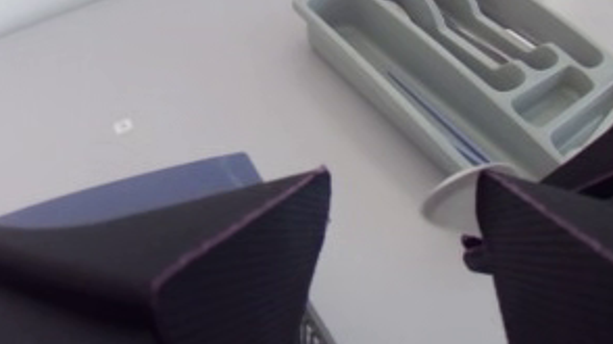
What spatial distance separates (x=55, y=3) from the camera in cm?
57.8

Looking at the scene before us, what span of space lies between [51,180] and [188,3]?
1.027 feet

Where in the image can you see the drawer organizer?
(466, 61)

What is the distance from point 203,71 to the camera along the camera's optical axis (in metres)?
0.504

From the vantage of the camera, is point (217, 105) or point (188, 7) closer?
point (217, 105)

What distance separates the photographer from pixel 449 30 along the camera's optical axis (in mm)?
515

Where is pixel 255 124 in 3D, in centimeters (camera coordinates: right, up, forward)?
(-4.9, 4.5, 45.4)

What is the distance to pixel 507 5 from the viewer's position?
1.796 ft

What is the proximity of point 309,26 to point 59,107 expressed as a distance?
0.966 ft

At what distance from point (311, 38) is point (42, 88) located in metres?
0.322

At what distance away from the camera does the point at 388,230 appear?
37.8cm

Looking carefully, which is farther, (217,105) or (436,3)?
(436,3)

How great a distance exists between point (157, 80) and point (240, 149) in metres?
0.140

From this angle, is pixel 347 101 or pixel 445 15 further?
pixel 445 15

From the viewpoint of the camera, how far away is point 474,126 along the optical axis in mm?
441

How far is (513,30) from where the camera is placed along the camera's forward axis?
1.784 feet

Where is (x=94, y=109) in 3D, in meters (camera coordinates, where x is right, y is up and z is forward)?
(-0.226, 0.054, 0.465)

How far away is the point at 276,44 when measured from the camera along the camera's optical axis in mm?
536
